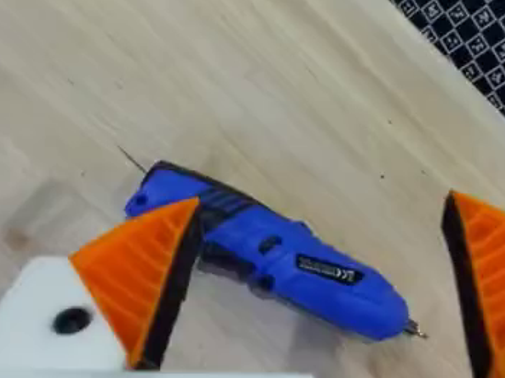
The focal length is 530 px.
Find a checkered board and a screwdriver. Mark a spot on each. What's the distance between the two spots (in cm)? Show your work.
Checkered board: at (482, 16), depth ~ 142.0 cm
Screwdriver: at (269, 258), depth ~ 33.8 cm
Offset across the image ~ 70.2 cm
Depth offset = 142.0 - 33.8 = 108.2 cm
Distance = sqrt(offset across the image**2 + depth offset**2) = sqrt(70.2**2 + 108.2**2) = 129.0 cm
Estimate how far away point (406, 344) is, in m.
0.406
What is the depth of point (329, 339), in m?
0.379
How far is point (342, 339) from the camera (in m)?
0.384
